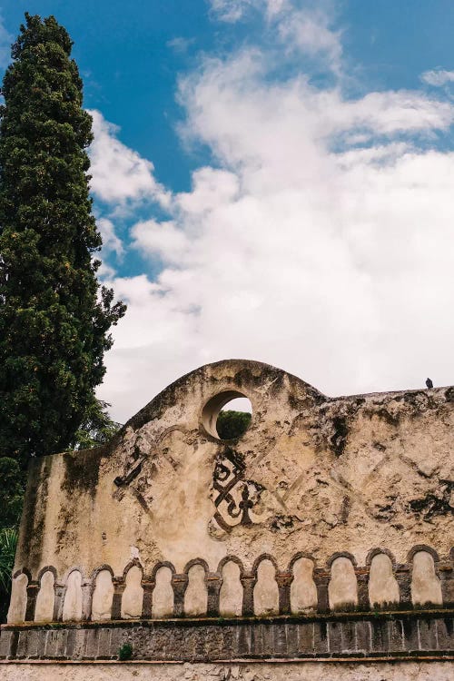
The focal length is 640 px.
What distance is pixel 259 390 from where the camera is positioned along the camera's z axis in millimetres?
6750

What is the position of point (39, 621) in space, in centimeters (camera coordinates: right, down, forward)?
(-203, 305, 698)

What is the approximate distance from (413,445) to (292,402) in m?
1.28

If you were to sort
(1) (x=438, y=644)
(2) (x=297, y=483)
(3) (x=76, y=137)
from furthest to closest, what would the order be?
(3) (x=76, y=137), (2) (x=297, y=483), (1) (x=438, y=644)

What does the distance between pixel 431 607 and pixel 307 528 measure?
1262 millimetres

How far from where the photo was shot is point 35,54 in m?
11.8

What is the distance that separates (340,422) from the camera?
247 inches

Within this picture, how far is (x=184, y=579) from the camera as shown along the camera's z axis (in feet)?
21.0

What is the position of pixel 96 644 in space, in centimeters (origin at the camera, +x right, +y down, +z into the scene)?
(-131, 306, 650)

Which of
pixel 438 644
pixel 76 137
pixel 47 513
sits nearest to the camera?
pixel 438 644

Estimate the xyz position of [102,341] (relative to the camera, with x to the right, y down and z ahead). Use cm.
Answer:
(-220, 2, 1133)

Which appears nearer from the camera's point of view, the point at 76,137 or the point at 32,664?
the point at 32,664

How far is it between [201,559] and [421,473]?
7.61ft

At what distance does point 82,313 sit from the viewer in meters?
10.4

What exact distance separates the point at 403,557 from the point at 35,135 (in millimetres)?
8958

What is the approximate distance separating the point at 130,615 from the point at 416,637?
9.37 feet

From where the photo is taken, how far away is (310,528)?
600cm

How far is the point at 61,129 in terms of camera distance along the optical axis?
10930 mm

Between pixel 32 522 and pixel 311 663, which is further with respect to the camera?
pixel 32 522

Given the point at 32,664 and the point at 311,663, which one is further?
the point at 32,664

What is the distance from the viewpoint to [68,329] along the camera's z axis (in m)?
9.84

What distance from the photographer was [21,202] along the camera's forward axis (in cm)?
1059

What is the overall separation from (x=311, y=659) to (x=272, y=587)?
2.35 ft
